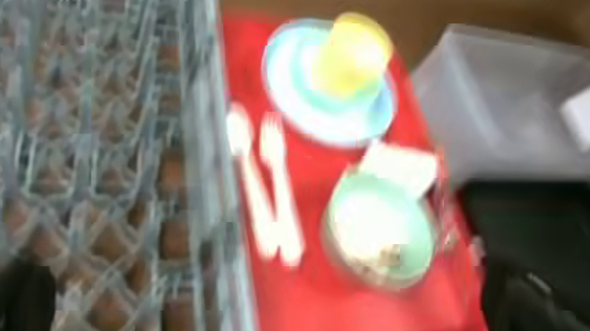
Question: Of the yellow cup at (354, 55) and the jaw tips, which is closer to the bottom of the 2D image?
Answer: the jaw tips

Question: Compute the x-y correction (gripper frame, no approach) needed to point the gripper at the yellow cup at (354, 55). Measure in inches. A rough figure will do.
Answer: right by 4 in, then down by 3 in

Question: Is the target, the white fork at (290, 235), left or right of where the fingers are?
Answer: right

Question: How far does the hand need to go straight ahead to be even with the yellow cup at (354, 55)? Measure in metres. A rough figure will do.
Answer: 0.41 m

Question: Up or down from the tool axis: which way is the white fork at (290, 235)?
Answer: down

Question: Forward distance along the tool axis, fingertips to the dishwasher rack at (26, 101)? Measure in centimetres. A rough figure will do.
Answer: 31 cm

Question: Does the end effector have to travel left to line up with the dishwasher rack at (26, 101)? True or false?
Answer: true

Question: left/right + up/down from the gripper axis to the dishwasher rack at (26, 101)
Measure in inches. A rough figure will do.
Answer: left by 9 in, then down by 4 in

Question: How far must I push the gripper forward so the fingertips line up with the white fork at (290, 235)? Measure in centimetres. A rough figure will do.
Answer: 28 cm

